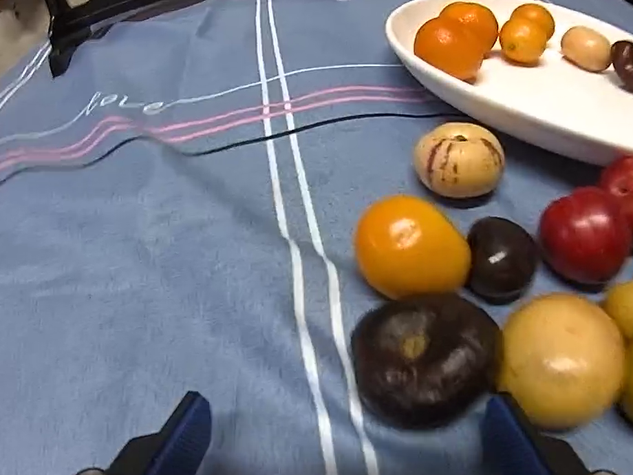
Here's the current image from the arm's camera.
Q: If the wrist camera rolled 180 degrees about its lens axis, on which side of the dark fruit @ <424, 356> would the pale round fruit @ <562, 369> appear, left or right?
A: Left.
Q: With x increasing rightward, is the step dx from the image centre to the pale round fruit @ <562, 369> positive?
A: Yes.
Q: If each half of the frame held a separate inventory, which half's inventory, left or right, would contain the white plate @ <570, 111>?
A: Right.
